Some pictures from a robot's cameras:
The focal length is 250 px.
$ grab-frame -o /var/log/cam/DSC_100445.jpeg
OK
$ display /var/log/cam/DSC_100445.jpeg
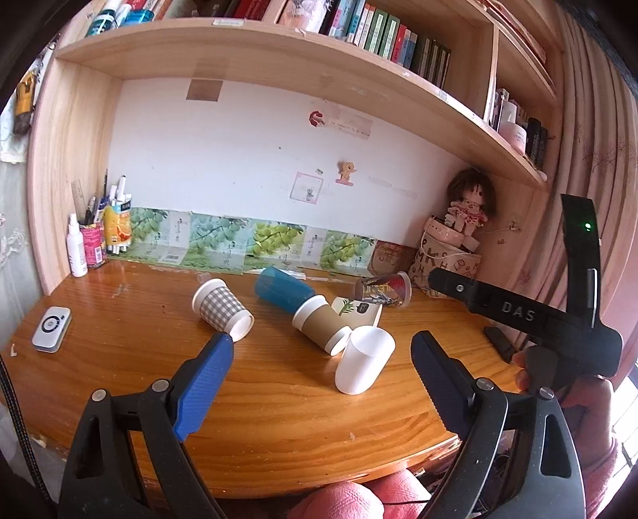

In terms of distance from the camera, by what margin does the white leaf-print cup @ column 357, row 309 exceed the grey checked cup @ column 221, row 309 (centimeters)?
roughly 8.9 cm

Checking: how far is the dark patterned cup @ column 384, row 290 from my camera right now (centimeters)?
roughly 52.9 cm

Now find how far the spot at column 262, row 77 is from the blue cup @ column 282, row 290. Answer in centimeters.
roughly 44.6 cm

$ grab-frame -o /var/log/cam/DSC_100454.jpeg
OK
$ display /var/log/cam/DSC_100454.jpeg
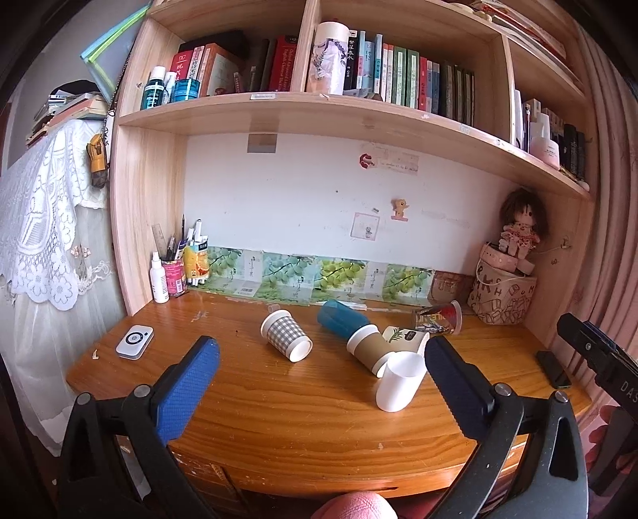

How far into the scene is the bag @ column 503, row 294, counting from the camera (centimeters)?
roughly 56.2 cm

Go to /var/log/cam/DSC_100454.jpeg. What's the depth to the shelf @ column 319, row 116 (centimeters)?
roughly 39.0 cm

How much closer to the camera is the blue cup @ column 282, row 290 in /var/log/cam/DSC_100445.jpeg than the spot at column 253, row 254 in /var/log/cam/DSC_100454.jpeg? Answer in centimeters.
26.1 cm

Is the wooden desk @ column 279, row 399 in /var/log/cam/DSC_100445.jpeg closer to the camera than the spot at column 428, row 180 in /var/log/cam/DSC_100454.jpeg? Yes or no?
yes

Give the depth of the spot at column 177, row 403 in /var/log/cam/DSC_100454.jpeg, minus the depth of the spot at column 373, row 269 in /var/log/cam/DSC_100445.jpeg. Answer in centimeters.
-69.1 cm

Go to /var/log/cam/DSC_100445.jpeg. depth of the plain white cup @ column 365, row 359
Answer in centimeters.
roughly 27.7 cm

